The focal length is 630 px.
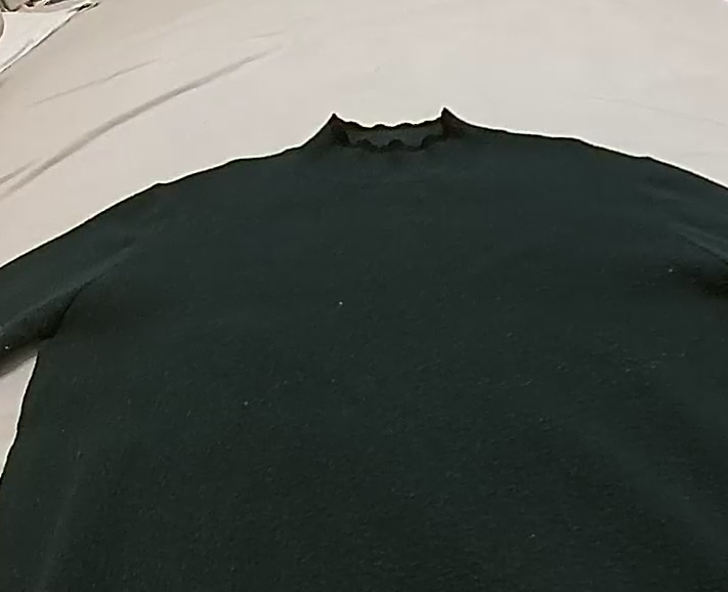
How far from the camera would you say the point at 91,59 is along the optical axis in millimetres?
1099

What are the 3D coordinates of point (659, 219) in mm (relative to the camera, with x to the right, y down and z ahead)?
(237, -71, 479)

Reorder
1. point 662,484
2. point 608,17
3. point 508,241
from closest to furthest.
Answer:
1. point 662,484
2. point 508,241
3. point 608,17

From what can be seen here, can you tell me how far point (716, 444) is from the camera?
1.062 ft

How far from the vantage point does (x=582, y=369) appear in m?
0.369

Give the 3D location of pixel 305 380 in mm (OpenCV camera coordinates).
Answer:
(-37, 52, 394)

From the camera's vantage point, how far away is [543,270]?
0.435 m

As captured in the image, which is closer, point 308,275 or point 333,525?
point 333,525

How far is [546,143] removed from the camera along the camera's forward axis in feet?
1.934

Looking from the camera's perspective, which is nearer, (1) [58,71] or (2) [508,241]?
(2) [508,241]

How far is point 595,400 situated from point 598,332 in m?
0.058

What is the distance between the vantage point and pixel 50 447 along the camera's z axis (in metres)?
0.392

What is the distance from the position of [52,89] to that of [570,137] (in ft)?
2.963

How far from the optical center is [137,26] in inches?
47.81

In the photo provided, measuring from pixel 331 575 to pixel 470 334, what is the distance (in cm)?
17.8

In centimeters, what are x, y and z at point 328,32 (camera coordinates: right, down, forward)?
(-7.6, -42.2, 95.2)

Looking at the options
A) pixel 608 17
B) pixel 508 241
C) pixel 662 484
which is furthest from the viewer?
pixel 608 17

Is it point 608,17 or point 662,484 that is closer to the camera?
point 662,484

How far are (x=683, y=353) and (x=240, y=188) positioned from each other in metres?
0.411

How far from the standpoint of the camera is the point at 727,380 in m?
0.358

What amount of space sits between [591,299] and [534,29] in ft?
2.104

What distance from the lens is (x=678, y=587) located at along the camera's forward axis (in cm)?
26.5

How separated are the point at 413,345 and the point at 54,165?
0.603 meters
